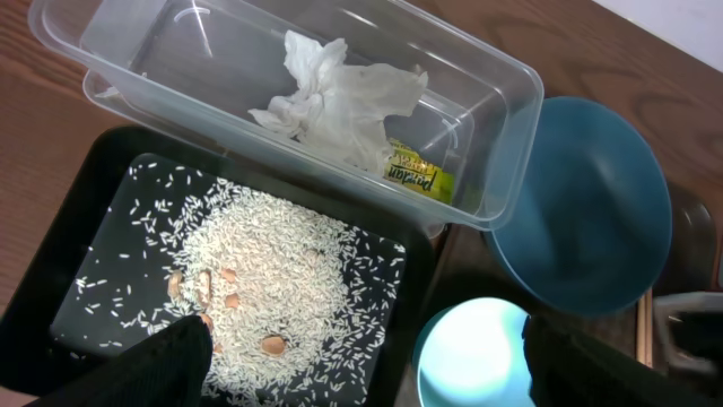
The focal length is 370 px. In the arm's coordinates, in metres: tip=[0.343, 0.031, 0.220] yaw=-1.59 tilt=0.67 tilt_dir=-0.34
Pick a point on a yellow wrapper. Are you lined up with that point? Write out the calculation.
Yellow wrapper: pixel (418, 175)
Going straight down, the gripper lands at: (296, 289)
Error right in the picture ≈ 0.104 m
Error up in the picture ≈ 0.102 m
Picture right, in the arm's axes = (cos(yaw), sin(yaw)) = (cos(-1.59), sin(-1.59)) = (-0.019, -1.000)
Picture up, in the arm's axes = (-sin(yaw), cos(yaw)) = (1.000, -0.019)
Move = error right · picture right + error up · picture up = 0.104 · (-0.019, -1.000) + 0.102 · (1.000, -0.019) = (0.100, -0.106) m
Target = tip + move = (0.343, 0.031) + (0.100, -0.106) = (0.443, -0.075) m
Distance to move = √(0.100² + (-0.106)²) = 0.146 m
Lined up (within 0.02 m)? 0.146 ≥ 0.02, so no
